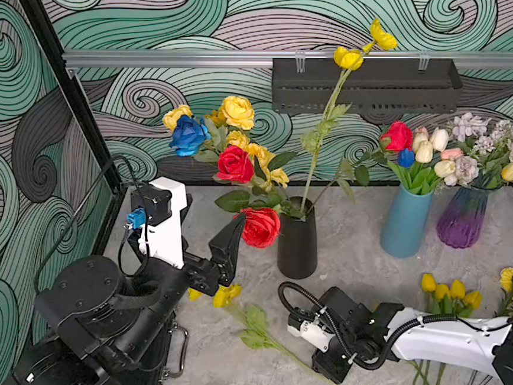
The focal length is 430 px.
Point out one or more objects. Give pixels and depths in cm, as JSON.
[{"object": "black left corner post", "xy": [86, 123], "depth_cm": 108.7}, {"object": "pink lilac flower bunch", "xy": [494, 151], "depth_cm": 90.6}]
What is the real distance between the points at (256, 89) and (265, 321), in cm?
55.6
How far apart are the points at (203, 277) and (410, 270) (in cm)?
69.7
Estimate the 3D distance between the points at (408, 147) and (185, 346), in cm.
61.2
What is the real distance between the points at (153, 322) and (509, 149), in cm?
77.4
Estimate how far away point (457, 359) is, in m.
0.549
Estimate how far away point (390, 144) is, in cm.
75.2
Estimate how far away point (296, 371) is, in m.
0.888
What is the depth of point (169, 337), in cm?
93.0
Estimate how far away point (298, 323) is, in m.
0.795
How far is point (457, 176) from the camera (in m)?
0.860
